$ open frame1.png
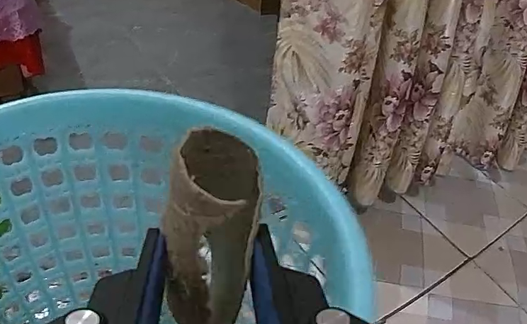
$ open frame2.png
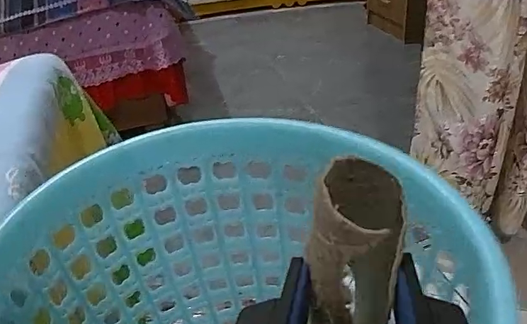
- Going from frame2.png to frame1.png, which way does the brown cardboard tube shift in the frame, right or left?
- left
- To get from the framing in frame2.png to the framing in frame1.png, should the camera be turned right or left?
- right
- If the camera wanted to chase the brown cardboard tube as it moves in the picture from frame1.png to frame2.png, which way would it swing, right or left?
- right
